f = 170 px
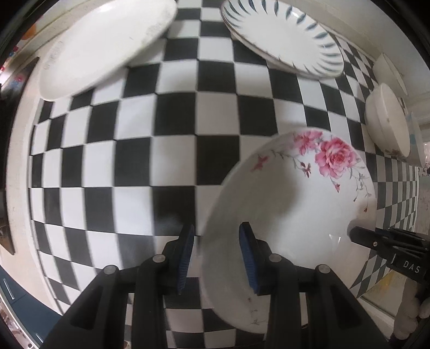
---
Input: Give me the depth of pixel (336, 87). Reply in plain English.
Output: From the viewpoint of this photo, pixel (336, 87) is 18.5 cm away.
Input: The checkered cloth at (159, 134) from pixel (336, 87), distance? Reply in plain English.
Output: distance from the checkered cloth at (159, 134) to pixel (336, 87) is roughly 26.6 cm
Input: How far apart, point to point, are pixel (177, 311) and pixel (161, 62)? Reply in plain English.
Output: Measured point to point, pixel (177, 311) and pixel (161, 62) are 29.3 cm apart.
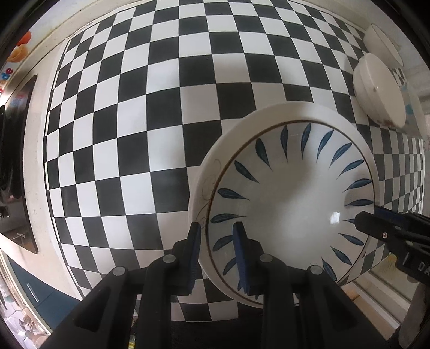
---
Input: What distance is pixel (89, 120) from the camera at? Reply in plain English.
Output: The camera sees pixel (89, 120) at a depth of 15.1 cm.
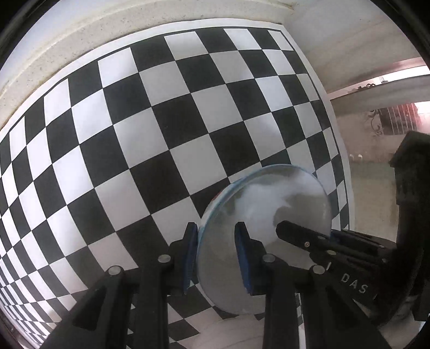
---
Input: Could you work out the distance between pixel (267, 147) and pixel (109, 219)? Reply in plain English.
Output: Pixel (109, 219) lies at a distance from pixel (267, 147) of about 17.4 cm.
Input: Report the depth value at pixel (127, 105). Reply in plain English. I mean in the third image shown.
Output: Pixel (127, 105) sits 13.1 cm from the camera.
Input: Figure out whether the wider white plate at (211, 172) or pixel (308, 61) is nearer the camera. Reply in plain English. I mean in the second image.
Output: Between pixel (308, 61) and the wider white plate at (211, 172), the lens is nearest to the wider white plate at (211, 172).
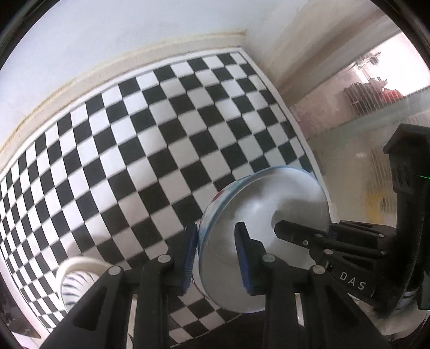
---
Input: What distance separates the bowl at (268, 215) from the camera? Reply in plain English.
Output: From the lens, the bowl at (268, 215) is about 15.1 cm away.
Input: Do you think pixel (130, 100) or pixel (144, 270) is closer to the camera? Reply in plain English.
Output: Between pixel (144, 270) and pixel (130, 100), the nearer to the camera turns out to be pixel (144, 270).
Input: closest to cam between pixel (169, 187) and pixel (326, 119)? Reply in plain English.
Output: Checking pixel (169, 187) against pixel (326, 119), the one with less depth is pixel (169, 187).
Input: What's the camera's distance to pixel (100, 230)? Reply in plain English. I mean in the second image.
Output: From the lens, pixel (100, 230) is about 15.4 cm away.
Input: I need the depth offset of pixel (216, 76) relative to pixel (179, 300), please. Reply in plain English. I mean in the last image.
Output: From the camera, pixel (216, 76) is more distant than pixel (179, 300) by 8.7 cm.
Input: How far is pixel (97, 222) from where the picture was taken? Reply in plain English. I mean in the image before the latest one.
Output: Pixel (97, 222) is at a depth of 12.4 cm.
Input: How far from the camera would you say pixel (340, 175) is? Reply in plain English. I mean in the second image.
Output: The depth of pixel (340, 175) is 13.0 cm.
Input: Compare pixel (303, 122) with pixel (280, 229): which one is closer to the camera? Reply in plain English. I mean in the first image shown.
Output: Between pixel (280, 229) and pixel (303, 122), the nearer to the camera turns out to be pixel (280, 229).
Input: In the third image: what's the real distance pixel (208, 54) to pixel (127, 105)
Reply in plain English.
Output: The segment joining pixel (208, 54) and pixel (127, 105) has a length of 10.4 cm.
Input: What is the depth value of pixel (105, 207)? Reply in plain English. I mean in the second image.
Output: From the lens, pixel (105, 207) is about 15.4 cm away.
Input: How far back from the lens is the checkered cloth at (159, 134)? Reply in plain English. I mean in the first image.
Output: The camera is separated from the checkered cloth at (159, 134) by 15.4 cm.
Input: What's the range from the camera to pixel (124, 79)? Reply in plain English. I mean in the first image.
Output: Pixel (124, 79) sits 15.0 cm from the camera.
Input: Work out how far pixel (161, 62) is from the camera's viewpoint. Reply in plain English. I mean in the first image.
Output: The scene depth at pixel (161, 62) is 15.6 cm.
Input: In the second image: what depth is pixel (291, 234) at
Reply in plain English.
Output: The range from the camera to pixel (291, 234) is 14.5 cm.
